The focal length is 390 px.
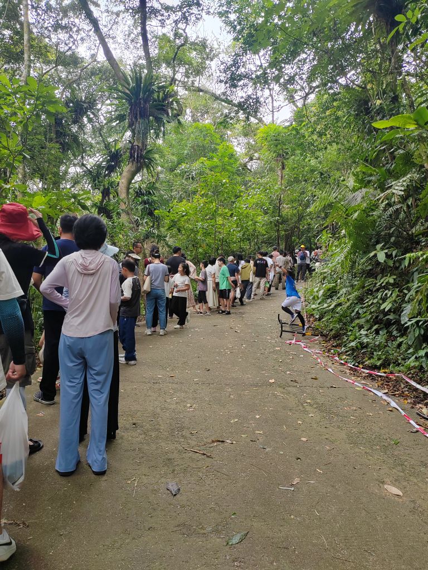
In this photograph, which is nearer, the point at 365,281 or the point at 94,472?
the point at 94,472

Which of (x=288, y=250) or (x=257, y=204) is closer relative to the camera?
(x=257, y=204)

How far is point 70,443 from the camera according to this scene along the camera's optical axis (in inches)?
121

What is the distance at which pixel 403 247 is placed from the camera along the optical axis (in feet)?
23.0

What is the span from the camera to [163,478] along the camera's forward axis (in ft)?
10.2

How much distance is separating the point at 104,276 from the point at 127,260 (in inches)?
124

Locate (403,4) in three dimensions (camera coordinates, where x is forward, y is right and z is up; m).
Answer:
(7.20, 3.54, 5.24)

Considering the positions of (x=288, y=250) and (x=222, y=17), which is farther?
(x=288, y=250)

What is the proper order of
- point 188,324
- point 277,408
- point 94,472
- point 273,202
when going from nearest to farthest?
point 94,472 < point 277,408 < point 188,324 < point 273,202

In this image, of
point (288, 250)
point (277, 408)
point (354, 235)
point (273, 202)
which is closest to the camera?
point (277, 408)

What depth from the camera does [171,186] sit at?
23.8 metres

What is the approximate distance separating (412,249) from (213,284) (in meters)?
6.58

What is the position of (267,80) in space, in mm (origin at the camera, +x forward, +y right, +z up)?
(10953, 1510, 5811)

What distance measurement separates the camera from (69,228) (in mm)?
4340

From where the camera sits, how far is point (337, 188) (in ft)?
29.1

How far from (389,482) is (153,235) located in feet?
40.3

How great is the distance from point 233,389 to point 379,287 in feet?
12.3

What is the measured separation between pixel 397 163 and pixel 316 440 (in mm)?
5138

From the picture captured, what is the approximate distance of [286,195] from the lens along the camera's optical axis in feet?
79.1

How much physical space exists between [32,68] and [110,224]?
840 centimetres

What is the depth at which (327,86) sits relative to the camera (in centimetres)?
958

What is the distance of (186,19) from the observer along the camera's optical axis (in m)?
16.7

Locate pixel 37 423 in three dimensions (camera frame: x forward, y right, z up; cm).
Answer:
(406, -186, -146)
